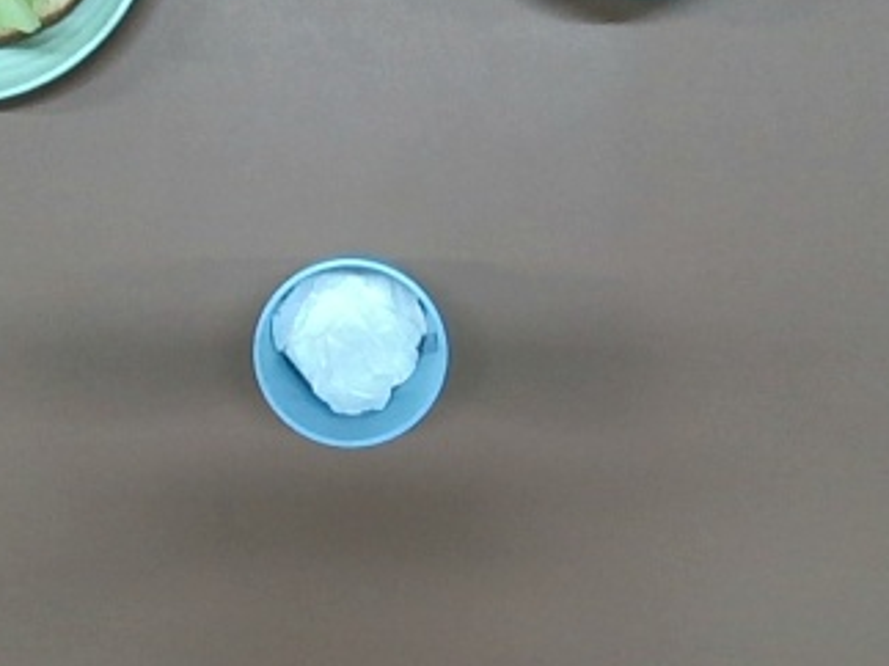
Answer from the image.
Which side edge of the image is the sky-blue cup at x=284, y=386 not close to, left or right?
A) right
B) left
A
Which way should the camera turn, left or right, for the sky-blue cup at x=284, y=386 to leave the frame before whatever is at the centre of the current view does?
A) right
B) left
A
